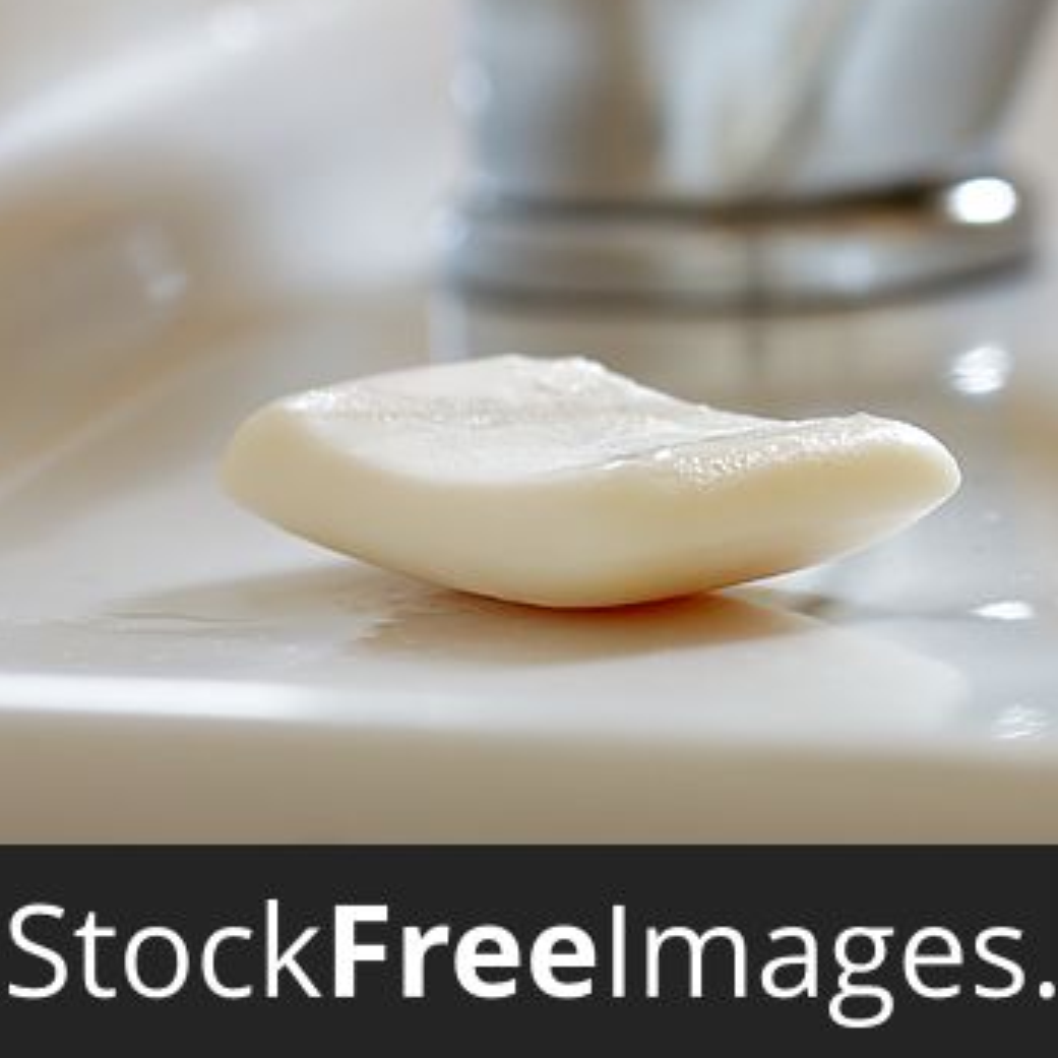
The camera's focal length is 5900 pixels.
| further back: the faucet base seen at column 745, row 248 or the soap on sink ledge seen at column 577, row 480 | The faucet base. |
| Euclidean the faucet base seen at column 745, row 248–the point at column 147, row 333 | 2.1 inches. |
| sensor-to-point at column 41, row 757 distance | 14.8 inches. |
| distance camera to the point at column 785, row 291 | 20.5 inches. |
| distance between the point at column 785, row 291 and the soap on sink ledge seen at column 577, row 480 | 4.6 inches. |
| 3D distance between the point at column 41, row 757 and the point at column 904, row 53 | 6.5 inches. |
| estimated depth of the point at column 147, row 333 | 20.1 inches. |
